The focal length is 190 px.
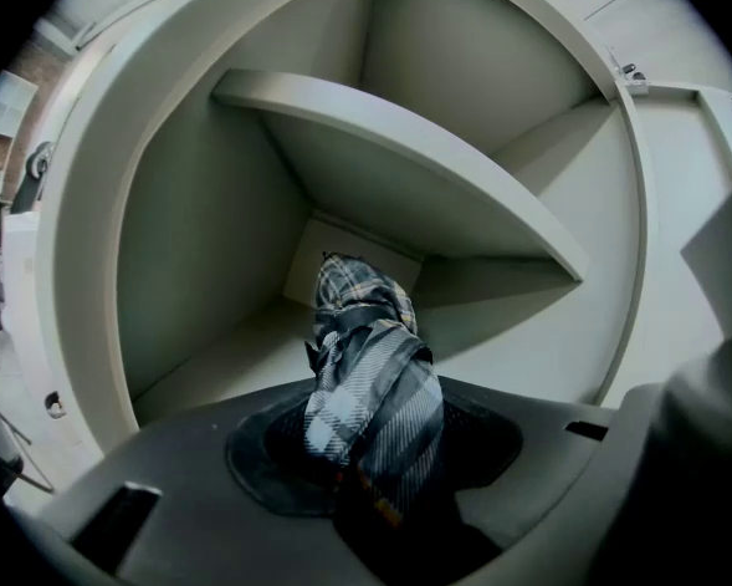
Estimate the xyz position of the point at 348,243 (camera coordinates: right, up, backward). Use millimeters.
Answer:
(-39, 112, -411)

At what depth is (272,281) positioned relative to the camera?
32.5 cm

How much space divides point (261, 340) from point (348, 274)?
0.174 meters

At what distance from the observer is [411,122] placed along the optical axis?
0.225 ft

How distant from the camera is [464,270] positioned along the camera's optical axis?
27.3 cm

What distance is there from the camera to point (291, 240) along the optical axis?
33.4 cm

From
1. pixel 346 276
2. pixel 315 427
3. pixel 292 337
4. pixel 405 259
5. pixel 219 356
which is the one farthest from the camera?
pixel 405 259

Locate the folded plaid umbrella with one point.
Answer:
[372, 372]

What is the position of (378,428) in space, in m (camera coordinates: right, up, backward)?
(0.006, -0.070, -0.085)

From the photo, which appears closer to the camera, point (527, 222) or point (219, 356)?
point (527, 222)

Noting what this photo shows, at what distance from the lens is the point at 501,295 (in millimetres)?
190

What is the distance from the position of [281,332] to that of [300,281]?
17.3cm

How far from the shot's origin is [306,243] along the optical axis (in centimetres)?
40.2

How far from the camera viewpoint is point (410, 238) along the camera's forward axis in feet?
1.014

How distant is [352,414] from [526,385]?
15.7cm

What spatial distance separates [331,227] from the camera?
0.400 m

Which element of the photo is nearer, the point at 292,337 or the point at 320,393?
the point at 320,393

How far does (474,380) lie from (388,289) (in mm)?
162
